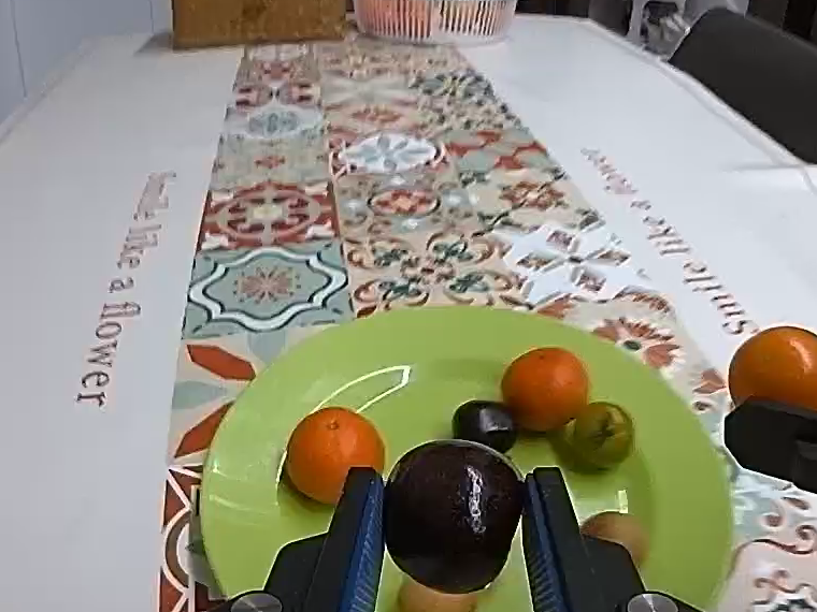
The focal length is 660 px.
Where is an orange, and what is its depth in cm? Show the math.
Position in the image: (331, 439)
Endpoints: (289, 481), (371, 424)
Apparent span = √((371 − 289)² + (481 − 424)²) = 100 px
Actual span ≈ 4.0 cm
Depth = focal length × actual span ÷ apparent span = 660 × 4.0 ÷ 100 = 26.4 cm
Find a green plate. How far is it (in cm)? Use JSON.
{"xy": [397, 366], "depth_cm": 31.9}
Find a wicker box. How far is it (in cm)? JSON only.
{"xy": [272, 2], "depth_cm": 81.9}
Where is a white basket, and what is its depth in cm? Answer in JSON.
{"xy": [397, 2], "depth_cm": 83.3}
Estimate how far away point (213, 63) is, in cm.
77.5
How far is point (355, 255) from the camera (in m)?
0.42
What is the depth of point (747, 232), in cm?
48.4
